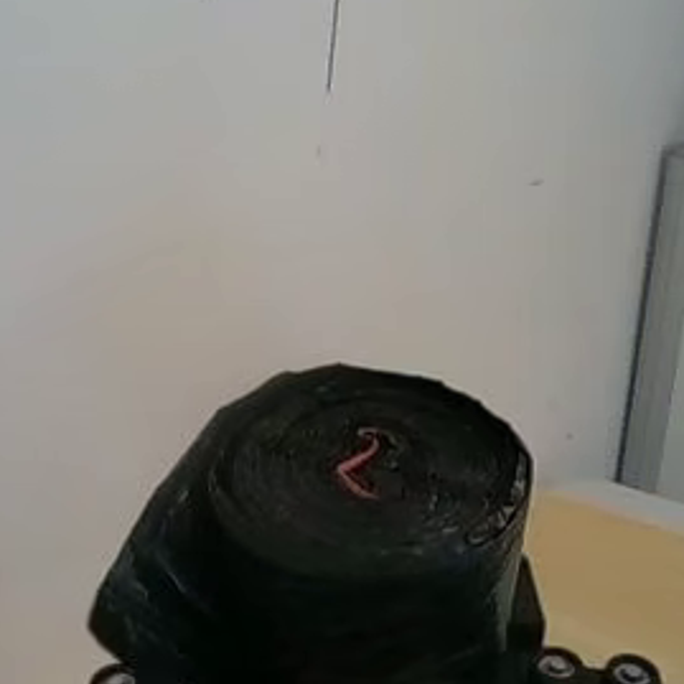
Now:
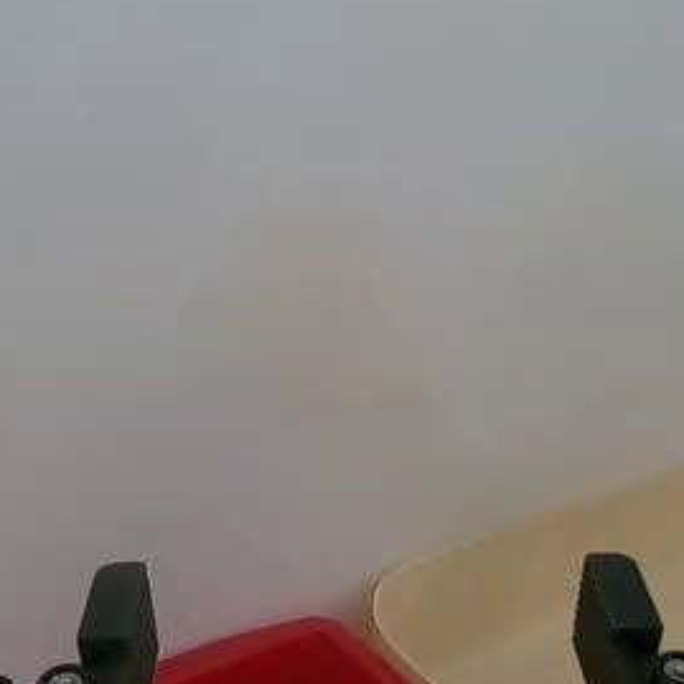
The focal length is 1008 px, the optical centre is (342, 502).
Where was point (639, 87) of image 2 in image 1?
[174, 128]
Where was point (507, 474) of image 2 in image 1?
hidden
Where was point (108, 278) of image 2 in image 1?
out of view
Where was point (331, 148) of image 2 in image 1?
out of view
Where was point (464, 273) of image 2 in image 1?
[10, 401]
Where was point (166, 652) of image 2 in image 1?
out of view
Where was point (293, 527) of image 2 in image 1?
out of view
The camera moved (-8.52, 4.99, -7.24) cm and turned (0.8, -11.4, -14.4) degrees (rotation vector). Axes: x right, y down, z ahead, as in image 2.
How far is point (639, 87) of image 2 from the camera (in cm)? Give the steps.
Match in image 1: (174, 128)
Lens distortion: small
Without the rotation = (174, 128) rotated by (-0.8, 11.4, 14.4) degrees = (470, 141)
Disparity in x = 470 − 639 = -169 px
Pixels from centre = 470 − 342 = 128 px
Depth = (focal length × move right − pixels from centre × move ahead) ÷ disparity = (1008 × (-8.52) − 128 × (-7.24)) ÷ (-169) = (-8588.16 − (-926.72)) ÷ (-169) = -7661.44 ÷ (-169) = 45.3 cm
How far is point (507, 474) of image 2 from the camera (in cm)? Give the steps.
Match in image 1: hidden, so can't triangulate
Estimated depth ≈ 51.8 cm
